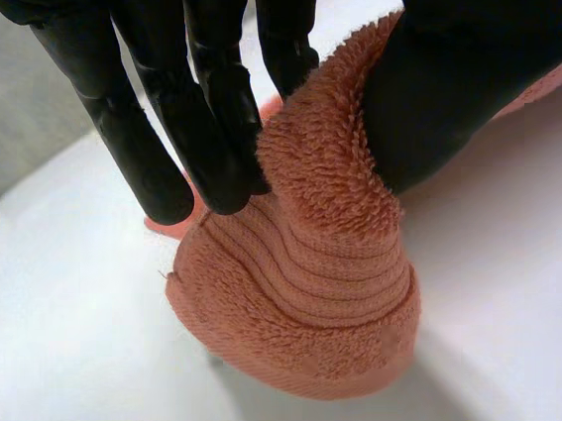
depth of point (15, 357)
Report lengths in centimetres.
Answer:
Approx. 30.3 cm.
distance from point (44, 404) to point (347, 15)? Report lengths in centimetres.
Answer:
Approx. 49.5 cm.
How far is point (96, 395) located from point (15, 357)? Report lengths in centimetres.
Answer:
Approx. 11.9 cm.
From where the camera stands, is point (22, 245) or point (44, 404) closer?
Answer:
Point (44, 404).
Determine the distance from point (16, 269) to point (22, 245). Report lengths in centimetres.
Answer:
Approx. 5.0 cm.
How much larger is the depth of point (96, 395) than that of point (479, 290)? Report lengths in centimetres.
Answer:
Approx. 4.9 cm.
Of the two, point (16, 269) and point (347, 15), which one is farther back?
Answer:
Point (347, 15).
